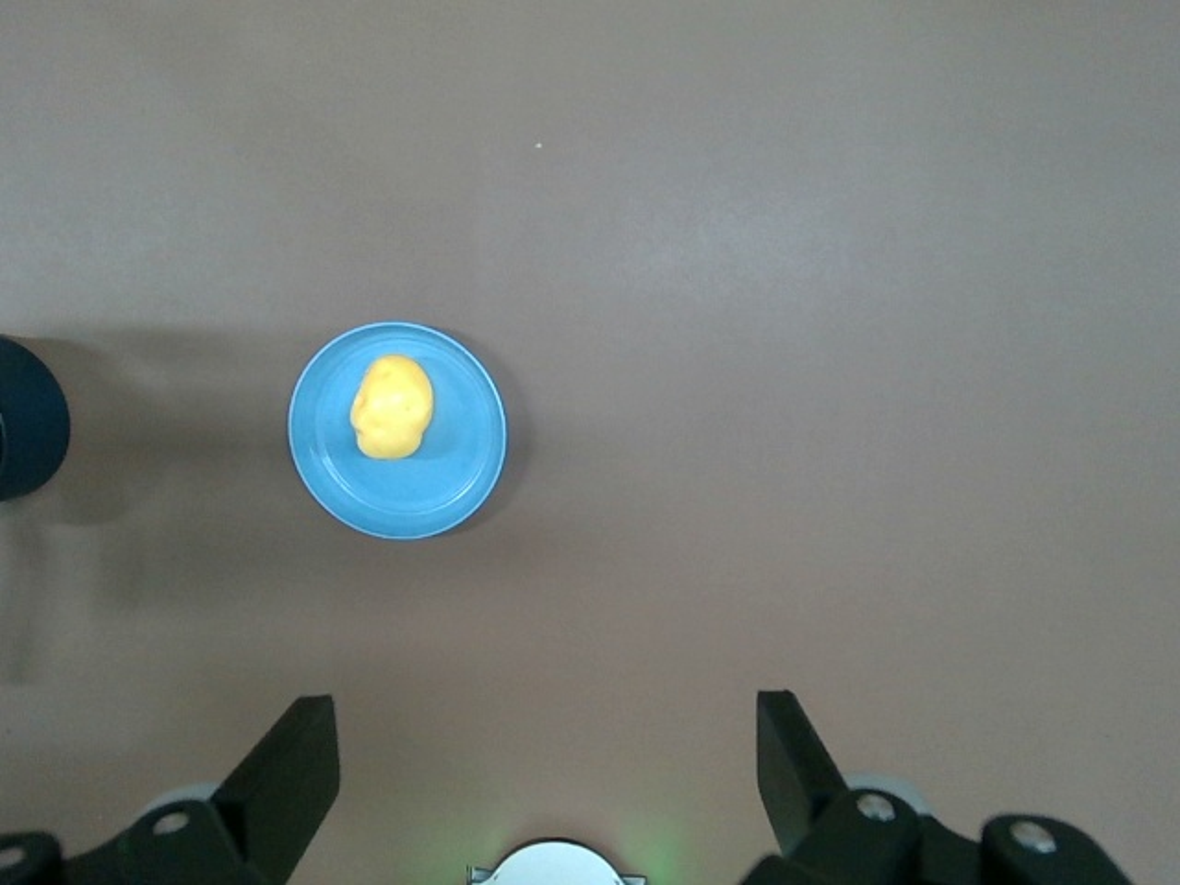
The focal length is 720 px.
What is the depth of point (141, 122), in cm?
62.3
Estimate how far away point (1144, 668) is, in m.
0.682
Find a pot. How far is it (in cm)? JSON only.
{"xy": [28, 417], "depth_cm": 61.5}
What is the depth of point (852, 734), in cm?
70.0
